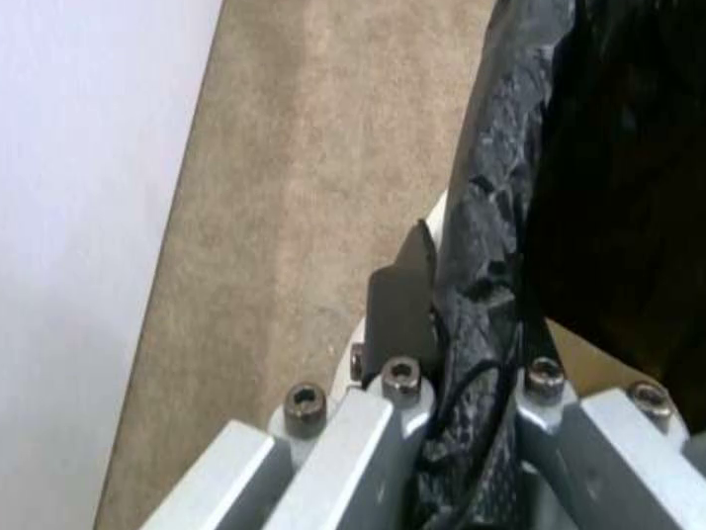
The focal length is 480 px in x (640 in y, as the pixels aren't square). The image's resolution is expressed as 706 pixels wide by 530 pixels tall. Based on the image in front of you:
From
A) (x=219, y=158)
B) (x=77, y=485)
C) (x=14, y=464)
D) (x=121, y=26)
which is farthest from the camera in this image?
(x=219, y=158)

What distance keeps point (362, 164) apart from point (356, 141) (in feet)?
0.110

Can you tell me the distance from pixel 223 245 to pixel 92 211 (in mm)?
176

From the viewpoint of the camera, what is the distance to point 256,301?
0.579m

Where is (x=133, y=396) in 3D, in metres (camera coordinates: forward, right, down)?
(0.534, -0.230, 0.104)

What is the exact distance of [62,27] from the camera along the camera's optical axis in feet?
1.350

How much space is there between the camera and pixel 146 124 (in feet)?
1.828

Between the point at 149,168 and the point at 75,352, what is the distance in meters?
0.191

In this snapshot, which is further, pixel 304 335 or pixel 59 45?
pixel 304 335

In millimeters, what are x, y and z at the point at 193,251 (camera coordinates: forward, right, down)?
(610, -193, -12)

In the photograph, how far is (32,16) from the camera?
1.239 feet

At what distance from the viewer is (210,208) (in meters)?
0.640

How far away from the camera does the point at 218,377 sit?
1.771 ft

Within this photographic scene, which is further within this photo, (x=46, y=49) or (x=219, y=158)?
(x=219, y=158)

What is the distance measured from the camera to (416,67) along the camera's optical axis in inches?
29.42

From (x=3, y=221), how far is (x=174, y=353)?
22.6cm

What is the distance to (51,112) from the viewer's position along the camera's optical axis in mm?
401

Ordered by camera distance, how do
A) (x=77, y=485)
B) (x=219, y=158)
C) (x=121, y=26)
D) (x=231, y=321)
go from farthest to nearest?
(x=219, y=158) > (x=231, y=321) > (x=121, y=26) > (x=77, y=485)

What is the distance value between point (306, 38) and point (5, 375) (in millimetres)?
564

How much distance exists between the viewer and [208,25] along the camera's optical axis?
74.1 cm

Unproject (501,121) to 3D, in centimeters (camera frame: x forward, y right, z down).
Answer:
(11.9, 3.8, -2.7)

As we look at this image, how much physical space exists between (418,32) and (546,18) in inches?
27.69

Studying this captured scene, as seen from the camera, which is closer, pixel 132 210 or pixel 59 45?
pixel 59 45
